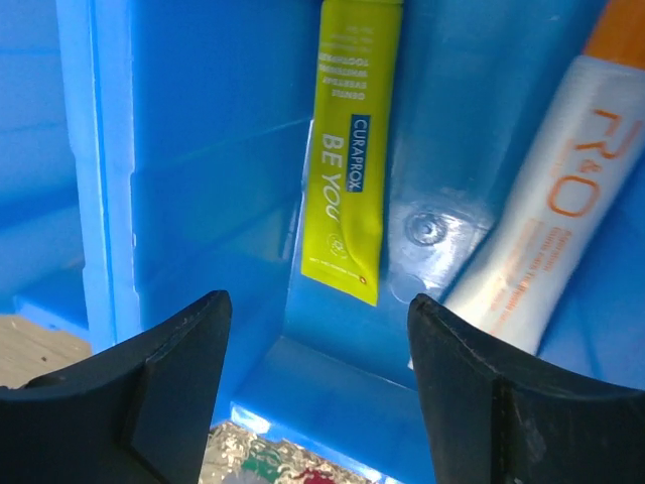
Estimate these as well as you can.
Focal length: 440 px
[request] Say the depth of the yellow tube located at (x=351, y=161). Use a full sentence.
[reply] The camera depth at the yellow tube located at (x=351, y=161) is 17.5 cm.
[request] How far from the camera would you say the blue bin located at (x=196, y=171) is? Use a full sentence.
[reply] The camera is separated from the blue bin located at (x=196, y=171) by 13.2 cm.
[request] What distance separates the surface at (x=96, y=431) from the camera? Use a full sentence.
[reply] The z-distance from the camera to the surface at (x=96, y=431) is 6.3 cm.
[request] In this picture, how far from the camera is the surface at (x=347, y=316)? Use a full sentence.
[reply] From the viewpoint of this photo, the surface at (x=347, y=316) is 23.4 cm away.
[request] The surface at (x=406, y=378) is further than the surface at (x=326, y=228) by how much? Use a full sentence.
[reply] From the viewpoint, the surface at (x=406, y=378) is farther than the surface at (x=326, y=228) by approximately 3.4 cm.
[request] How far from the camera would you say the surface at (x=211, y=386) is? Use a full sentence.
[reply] The range from the camera to the surface at (x=211, y=386) is 12.6 cm.
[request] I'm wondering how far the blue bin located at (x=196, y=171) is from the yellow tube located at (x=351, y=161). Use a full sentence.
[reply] distance from the yellow tube located at (x=351, y=161) to the blue bin located at (x=196, y=171) is roughly 6.7 cm
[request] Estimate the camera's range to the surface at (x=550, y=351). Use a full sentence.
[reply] In camera coordinates, the surface at (x=550, y=351) has a depth of 17.9 cm.
